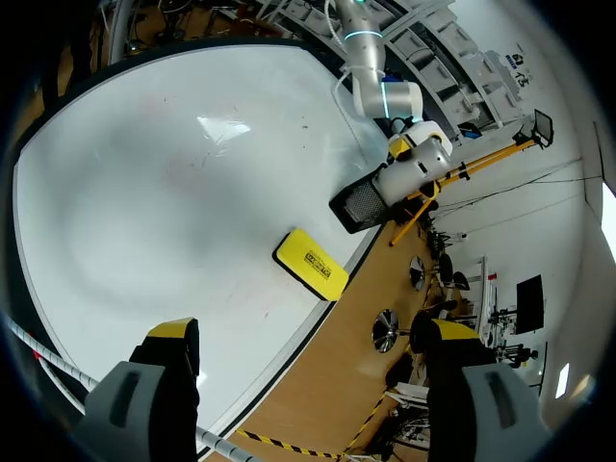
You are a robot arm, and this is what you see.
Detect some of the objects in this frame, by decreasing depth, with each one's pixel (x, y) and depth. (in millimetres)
round metal stool: [417, 271], 1928 mm
round metal stool: [386, 331], 1455 mm
gray storage bin: [459, 106], 1070 mm
yellow whiteboard eraser: [297, 253], 259 mm

